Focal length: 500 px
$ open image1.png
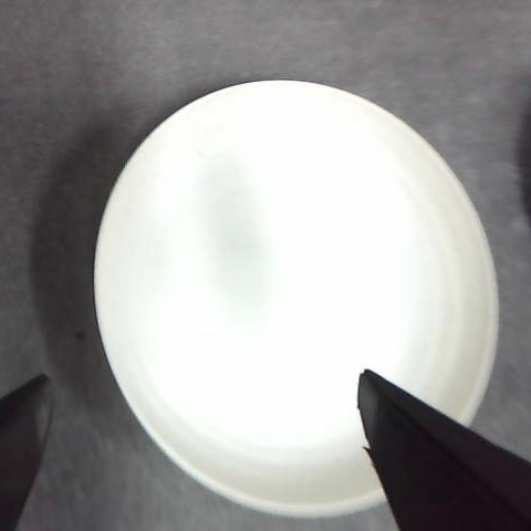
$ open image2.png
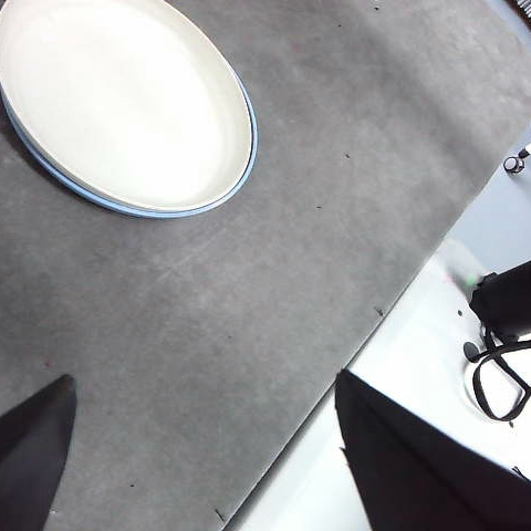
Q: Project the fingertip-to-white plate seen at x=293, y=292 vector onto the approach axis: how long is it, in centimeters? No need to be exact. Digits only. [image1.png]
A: 14
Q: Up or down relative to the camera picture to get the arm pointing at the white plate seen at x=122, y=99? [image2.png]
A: up
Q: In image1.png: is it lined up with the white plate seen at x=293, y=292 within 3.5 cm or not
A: nope
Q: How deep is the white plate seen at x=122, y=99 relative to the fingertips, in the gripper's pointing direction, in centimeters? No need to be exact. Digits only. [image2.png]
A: 31
